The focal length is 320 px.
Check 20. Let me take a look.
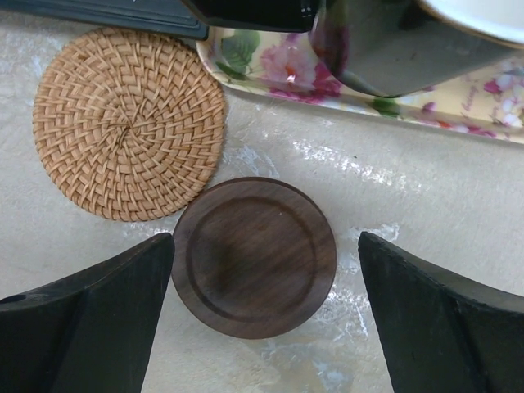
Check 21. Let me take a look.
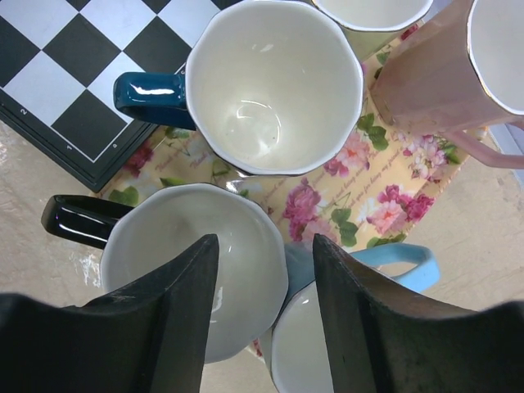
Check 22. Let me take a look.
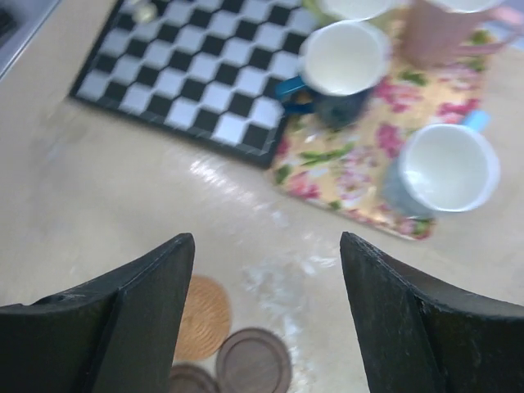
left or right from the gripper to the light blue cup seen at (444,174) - Right
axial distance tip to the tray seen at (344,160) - 22 cm
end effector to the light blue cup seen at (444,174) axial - 15 cm
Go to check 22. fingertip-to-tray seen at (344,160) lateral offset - 10 cm to the right
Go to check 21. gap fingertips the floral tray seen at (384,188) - 18 cm
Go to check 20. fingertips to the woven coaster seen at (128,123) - 9 cm
